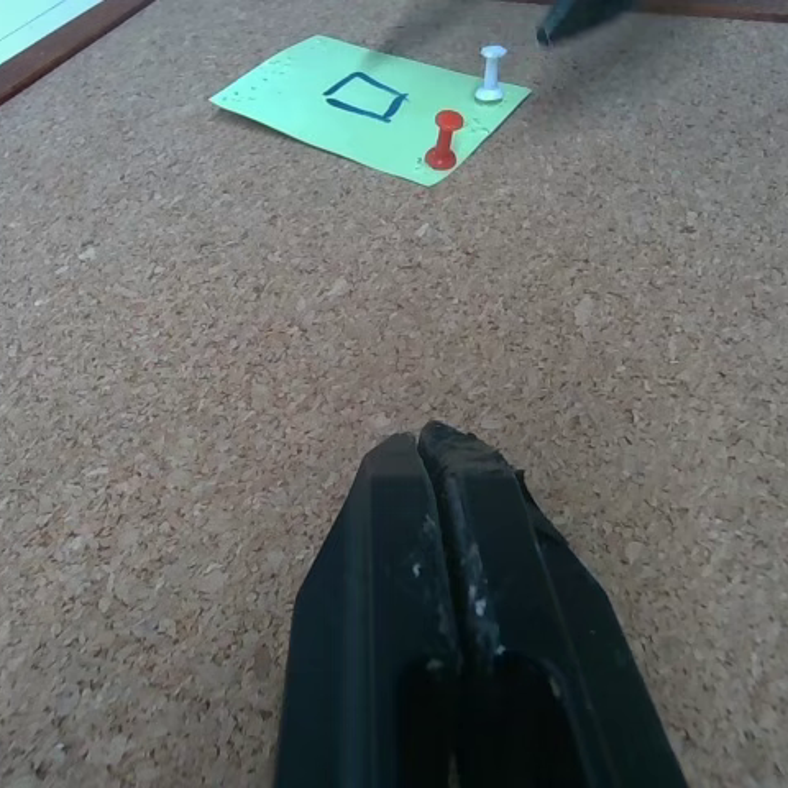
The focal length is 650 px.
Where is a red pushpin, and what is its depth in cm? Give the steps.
Pixel: (440, 156)
Edges: (438, 169), (449, 110)
Apparent span = √((449 - 438)² + (169 - 110)²) = 60 px
Physical span ≈ 1.4 cm
Depth = focal length · physical span / apparent span = 650 · 1.4 / 60 = 15.2 cm
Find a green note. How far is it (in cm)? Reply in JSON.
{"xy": [363, 105], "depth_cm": 18.0}
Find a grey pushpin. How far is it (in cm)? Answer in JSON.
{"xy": [491, 91], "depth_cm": 17.6}
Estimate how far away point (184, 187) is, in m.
0.16
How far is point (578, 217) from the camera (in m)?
0.14
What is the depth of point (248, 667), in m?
0.09
